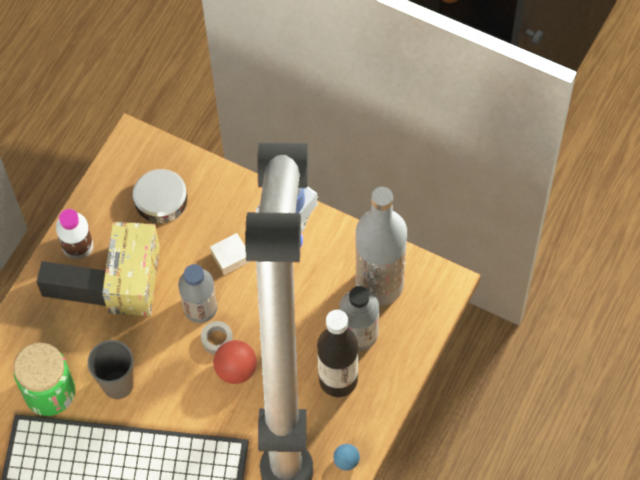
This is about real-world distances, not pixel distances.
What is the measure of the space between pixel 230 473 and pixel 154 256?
0.369 m

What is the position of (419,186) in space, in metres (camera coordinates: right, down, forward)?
(0.184, -0.099, 3.283)

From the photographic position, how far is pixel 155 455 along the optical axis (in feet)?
8.714

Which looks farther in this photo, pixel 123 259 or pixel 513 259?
pixel 513 259

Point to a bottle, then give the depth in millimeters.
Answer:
[381, 249], 2599 millimeters

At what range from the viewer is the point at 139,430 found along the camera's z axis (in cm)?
267.7

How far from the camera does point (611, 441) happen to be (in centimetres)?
348.5

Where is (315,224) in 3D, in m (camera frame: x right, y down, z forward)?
(-0.007, -0.025, 2.837)

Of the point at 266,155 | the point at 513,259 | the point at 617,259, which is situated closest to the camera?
the point at 266,155

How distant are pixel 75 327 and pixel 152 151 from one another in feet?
1.078

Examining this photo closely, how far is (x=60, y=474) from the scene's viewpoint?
104.17 inches

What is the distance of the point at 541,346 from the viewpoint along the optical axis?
11.727 feet

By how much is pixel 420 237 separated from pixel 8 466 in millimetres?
1103

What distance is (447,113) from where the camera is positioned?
3.001m

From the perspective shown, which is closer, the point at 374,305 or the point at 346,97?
the point at 374,305

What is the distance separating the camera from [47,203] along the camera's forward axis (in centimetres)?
373.5

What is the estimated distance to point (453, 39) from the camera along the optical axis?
2.792 meters

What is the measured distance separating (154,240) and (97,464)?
1.178 feet
